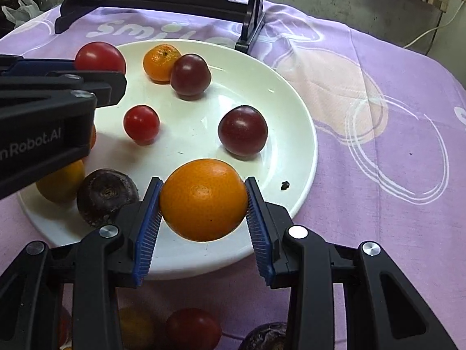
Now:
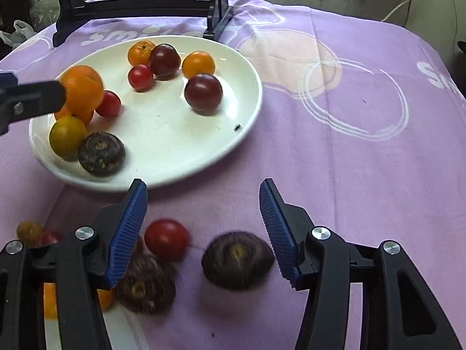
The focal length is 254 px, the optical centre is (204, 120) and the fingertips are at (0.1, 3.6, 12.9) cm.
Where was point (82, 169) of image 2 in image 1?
[80, 220]
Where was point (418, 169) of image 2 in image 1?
[452, 238]
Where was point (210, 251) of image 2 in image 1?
[248, 347]
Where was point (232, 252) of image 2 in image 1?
out of view
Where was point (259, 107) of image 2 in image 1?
[315, 164]
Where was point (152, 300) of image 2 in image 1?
out of view
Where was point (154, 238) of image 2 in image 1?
[179, 331]
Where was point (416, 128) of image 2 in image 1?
[454, 189]
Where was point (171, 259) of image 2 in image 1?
[196, 349]
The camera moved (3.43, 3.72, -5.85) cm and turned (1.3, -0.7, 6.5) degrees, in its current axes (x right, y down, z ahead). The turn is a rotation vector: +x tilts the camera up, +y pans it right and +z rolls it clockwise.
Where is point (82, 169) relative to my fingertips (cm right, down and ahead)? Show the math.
Same point in image 1: (80, 220)
Lens distortion: too large to triangulate
Depth ≈ 20.5 cm
Right of the camera ≈ -10.9 cm
Down from the camera ≈ 4.4 cm
Offset = (right, down, depth) - fingertips = (-10.9, 4.4, 20.5) - (0.1, 3.6, 12.9) = (-11.0, 0.8, 7.6) cm
If I closed now, would that point be between the fingertips? no
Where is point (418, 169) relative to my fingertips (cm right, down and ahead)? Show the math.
Same point in image 1: (452, 238)
Lens distortion: too large to triangulate
Depth ≈ 18.1 cm
Right of the camera ≈ 21.3 cm
Down from the camera ≈ 4.9 cm
Offset = (right, down, depth) - fingertips = (21.3, 4.9, 18.1) - (0.1, 3.6, 12.9) = (21.2, 1.3, 5.2) cm
If I closed now, would that point be between the fingertips? no
